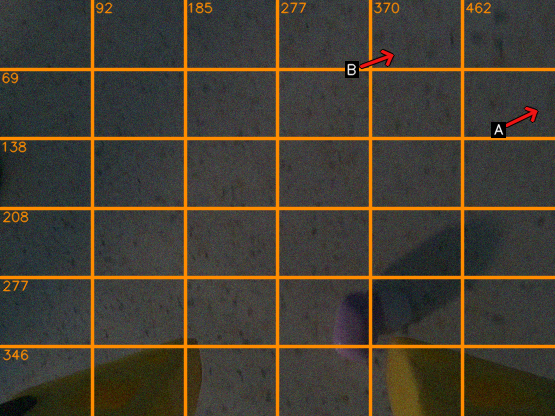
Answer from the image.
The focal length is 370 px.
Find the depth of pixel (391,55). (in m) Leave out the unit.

0.131

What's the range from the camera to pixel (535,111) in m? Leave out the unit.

0.112

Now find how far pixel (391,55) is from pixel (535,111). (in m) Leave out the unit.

0.049

